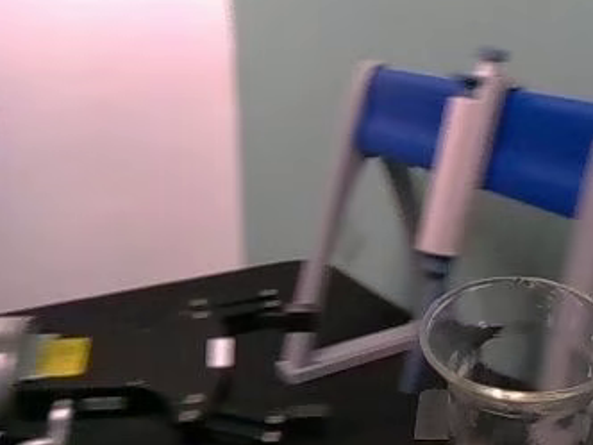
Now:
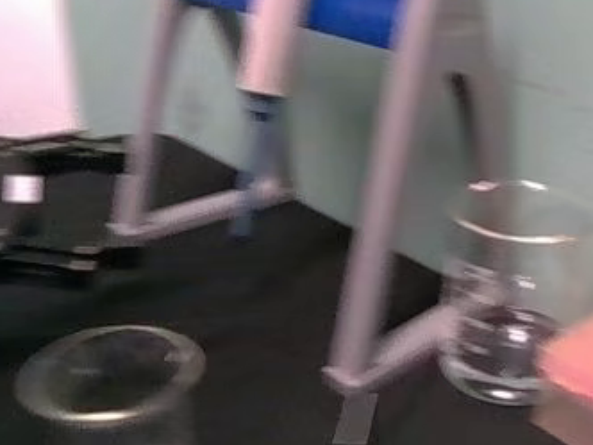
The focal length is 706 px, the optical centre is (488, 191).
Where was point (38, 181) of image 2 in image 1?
[231, 342]
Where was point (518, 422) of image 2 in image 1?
out of view
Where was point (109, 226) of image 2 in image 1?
[278, 365]
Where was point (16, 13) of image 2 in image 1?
[199, 146]
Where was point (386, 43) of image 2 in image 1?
[571, 213]
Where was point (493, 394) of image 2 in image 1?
out of view
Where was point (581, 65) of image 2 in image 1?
out of view
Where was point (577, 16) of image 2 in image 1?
out of view
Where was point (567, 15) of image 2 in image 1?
out of view
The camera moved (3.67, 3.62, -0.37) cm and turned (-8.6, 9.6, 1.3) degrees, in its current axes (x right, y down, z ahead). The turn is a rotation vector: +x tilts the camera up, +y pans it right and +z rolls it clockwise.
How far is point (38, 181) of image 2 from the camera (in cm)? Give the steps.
Same point in image 1: (231, 342)
Lens distortion: small
Corrected for the turn = (231, 342) rotated by (8.6, -9.6, -1.3) degrees = (97, 249)
Disparity in y = 249 − 181 = 68 px
Pixels from centre = 249 − 191 = 58 px
Depth = (focal length × move down − pixels from centre × move ahead) ÷ disparity = (706 × 3.62 − 58 × (-0.37)) ÷ 68 = (2555.72 − (-21.46)) ÷ 68 = 2577.18 ÷ 68 = 37.9 cm
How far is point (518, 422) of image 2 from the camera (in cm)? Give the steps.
Same point in image 1: out of view, so can't triangulate
Estimated depth ≈ 42.0 cm
